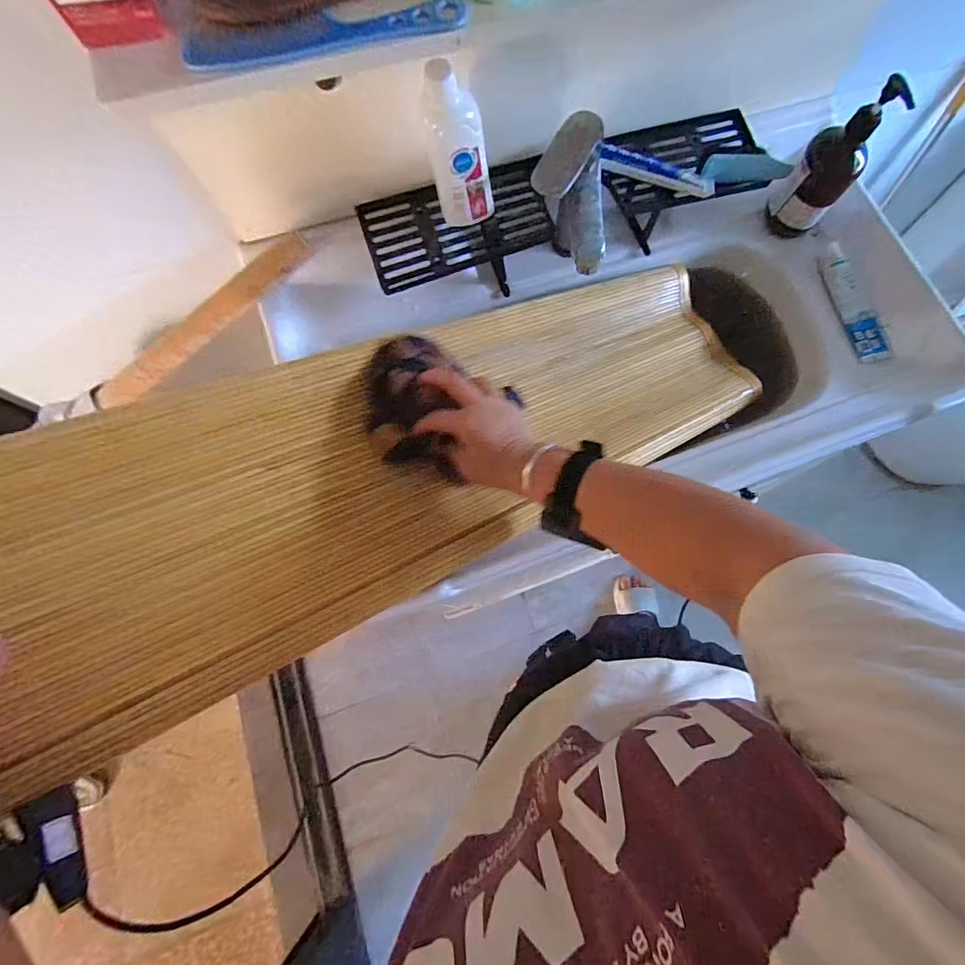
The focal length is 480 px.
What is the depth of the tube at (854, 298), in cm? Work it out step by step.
Opposite edges: (827, 243), (880, 360)
Actual span ≈ 17.4 cm
Apparent span = √((880 − 827)² + (360 − 243)²) = 128 px
Depth = focal length × actual span / apparent span = 480 × 17.4 / 128 = 65.2 cm
